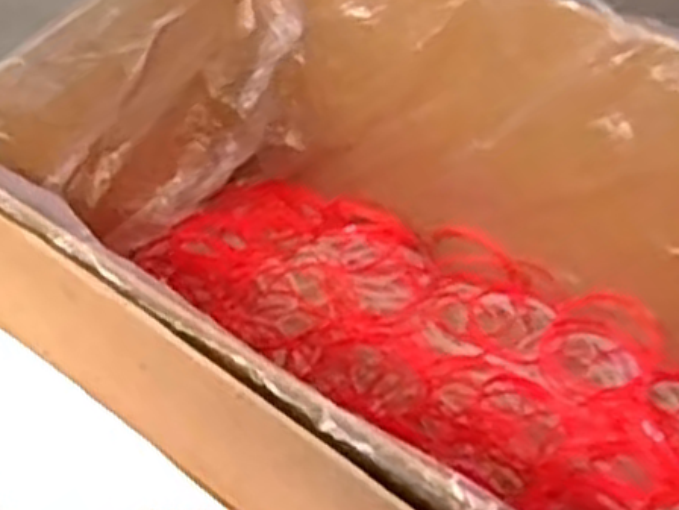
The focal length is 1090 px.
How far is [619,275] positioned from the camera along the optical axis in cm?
100.2

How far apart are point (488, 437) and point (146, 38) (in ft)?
1.453

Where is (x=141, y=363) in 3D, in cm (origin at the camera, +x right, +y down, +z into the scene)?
(-12.1, 6.6, 65.9)

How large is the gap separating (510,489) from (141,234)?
38.8 centimetres

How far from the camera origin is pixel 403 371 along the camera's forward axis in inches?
39.34

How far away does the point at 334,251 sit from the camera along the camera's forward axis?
108.0 centimetres

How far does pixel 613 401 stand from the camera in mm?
966

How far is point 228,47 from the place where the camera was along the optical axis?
1.005 meters

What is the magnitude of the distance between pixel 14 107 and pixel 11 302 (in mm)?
164

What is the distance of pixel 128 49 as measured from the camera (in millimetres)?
862

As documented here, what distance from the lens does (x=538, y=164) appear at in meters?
0.980

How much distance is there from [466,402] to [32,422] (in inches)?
15.36

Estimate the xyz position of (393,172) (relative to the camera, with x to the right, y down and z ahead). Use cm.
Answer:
(4.6, -7.9, 105.7)

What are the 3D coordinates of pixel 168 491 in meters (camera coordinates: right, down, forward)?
(-0.115, 0.157, 0.726)

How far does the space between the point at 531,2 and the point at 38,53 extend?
388 mm

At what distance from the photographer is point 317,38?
100.0 cm

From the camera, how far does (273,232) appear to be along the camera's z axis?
3.636 feet
